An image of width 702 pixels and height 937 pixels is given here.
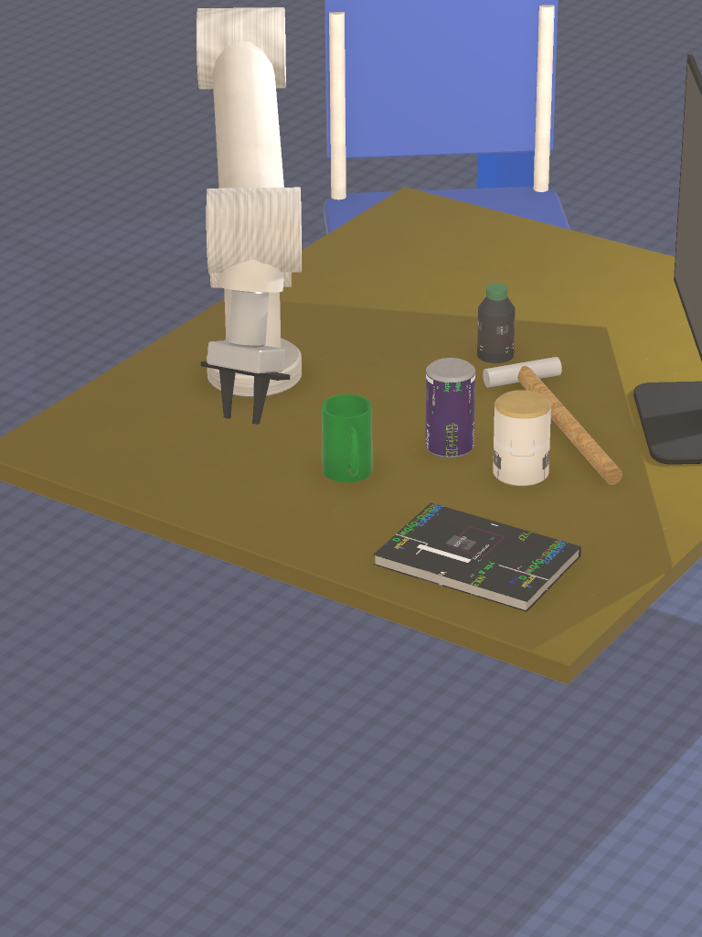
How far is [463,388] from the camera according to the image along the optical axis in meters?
3.393

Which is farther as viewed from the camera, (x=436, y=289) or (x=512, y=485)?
(x=436, y=289)

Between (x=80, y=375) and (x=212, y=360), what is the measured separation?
208.0 centimetres

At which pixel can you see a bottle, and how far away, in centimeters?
(495,326), 365.5 centimeters

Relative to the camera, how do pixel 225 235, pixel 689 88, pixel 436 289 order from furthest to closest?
1. pixel 436 289
2. pixel 689 88
3. pixel 225 235

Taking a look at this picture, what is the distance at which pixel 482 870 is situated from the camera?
377.0 centimetres

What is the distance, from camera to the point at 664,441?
11.353 ft

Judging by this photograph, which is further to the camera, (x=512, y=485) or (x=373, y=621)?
(x=373, y=621)

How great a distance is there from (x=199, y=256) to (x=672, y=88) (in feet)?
4.957

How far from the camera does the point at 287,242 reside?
3.023m

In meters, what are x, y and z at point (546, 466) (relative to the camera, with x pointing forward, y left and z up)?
(3.377, -0.258, 0.003)

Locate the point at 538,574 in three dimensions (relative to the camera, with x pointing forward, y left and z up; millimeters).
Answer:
(3161, -232, -131)

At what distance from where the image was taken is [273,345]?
360.2 cm

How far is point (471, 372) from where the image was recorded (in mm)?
3399

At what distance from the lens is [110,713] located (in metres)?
4.125

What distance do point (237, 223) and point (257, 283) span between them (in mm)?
76

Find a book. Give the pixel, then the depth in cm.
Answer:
[478,556], 319.7 cm

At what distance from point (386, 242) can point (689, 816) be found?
1010mm

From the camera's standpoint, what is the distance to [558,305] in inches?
151.47
